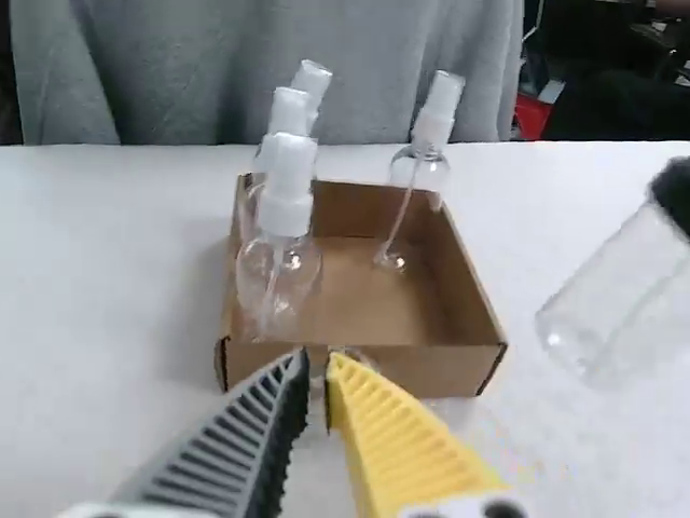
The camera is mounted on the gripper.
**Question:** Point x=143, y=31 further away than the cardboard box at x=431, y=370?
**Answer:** Yes.

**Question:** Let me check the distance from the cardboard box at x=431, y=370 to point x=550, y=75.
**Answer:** About 1815 mm.

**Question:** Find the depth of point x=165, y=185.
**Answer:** About 453 mm.

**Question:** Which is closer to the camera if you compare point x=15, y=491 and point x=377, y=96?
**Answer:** Point x=15, y=491.

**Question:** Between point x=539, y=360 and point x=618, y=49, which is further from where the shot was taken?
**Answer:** Point x=618, y=49.

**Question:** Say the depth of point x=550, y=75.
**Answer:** About 1791 mm.

